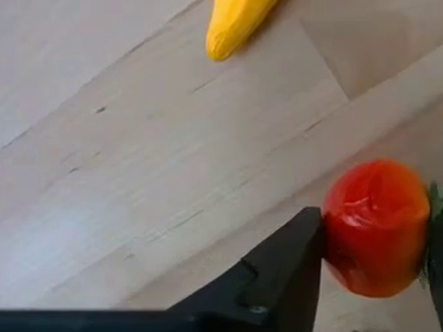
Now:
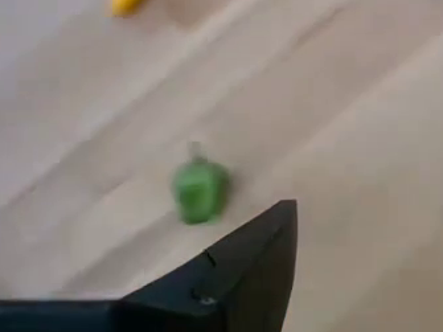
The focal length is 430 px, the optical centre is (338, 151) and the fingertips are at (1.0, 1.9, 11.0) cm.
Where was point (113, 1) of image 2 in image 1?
[214, 43]
